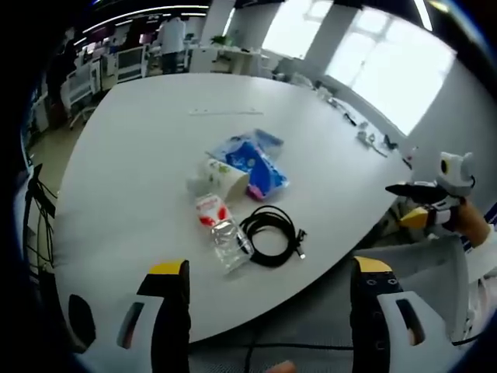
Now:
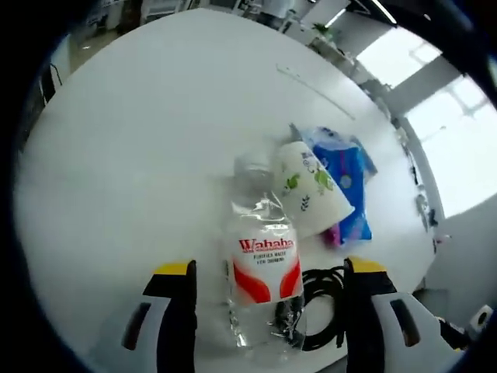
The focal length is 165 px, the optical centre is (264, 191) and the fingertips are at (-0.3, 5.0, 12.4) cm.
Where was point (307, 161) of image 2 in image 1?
[214, 166]
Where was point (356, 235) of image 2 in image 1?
[272, 186]
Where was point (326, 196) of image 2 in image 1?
[227, 176]
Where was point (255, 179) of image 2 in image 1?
[195, 185]
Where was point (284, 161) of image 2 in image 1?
[204, 171]
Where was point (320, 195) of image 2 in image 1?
[224, 177]
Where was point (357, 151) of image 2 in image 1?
[247, 142]
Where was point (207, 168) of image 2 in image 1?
[171, 195]
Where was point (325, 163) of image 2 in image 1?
[234, 159]
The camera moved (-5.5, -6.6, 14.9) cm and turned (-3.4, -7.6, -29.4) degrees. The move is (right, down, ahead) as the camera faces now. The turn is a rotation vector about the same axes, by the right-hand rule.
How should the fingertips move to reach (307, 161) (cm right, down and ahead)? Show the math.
Same point in image 1: (214, 166)
Lens distortion: too large to triangulate
Estimated depth ~ 14.3 cm
Right of the camera = (x - centre x) * depth / focal length = (307 - 264) * 14.3 / 165 = 3.7 cm
Down from the camera = (y - centre y) * depth / focal length = (161 - 191) * 14.3 / 165 = -2.6 cm
From the fingertips = (right, down, depth) - fingertips = (3.7, -2.6, 14.3) - (-0.3, 5.0, 12.4) = (4.0, -7.6, 1.9) cm
If I closed now, would that point be between the fingertips? no
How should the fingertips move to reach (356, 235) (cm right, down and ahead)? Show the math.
Same point in image 1: (272, 186)
Lens distortion: too large to triangulate
Estimated depth ~ 19.4 cm
Right of the camera ~ 12.5 cm
Down from the camera ~ 6.0 cm
From the fingertips = (right, down, depth) - fingertips = (12.5, 6.0, 19.4) - (-0.3, 5.0, 12.4) = (12.8, 1.0, 7.0) cm
If I closed now, would that point be between the fingertips? no
